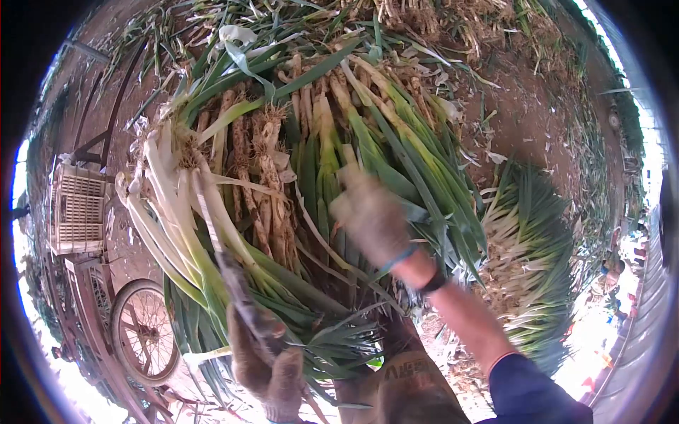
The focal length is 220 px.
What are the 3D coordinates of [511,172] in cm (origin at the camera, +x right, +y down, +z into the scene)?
(119.6, -33.8, 120.7)

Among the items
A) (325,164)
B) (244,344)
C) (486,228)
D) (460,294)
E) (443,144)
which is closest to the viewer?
(244,344)

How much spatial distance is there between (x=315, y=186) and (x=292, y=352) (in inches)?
17.09

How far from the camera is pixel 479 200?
74.7 cm

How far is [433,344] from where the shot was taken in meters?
1.38

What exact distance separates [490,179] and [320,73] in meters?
1.29

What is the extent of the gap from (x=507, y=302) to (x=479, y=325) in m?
1.17

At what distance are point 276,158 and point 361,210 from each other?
26.6 centimetres

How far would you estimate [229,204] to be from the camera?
47.0cm

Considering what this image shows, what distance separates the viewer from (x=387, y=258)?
0.31 meters

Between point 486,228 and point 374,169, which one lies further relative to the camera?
point 486,228

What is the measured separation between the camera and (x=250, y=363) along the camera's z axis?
0.597 ft

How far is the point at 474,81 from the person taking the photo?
113.7cm

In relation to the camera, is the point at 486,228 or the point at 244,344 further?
the point at 486,228

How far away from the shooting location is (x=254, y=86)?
501 mm

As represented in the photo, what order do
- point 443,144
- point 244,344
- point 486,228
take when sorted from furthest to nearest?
point 486,228 → point 443,144 → point 244,344

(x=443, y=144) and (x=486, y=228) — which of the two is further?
(x=486, y=228)

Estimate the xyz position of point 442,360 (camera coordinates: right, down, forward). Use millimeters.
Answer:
(807, 1181, 1402)

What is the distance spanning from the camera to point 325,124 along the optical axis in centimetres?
53.9

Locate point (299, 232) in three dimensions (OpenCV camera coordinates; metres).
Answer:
(-0.127, 0.038, 0.590)

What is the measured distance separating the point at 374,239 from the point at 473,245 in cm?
41.9

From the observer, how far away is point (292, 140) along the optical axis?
1.824 ft

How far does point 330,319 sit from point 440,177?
1.616 feet
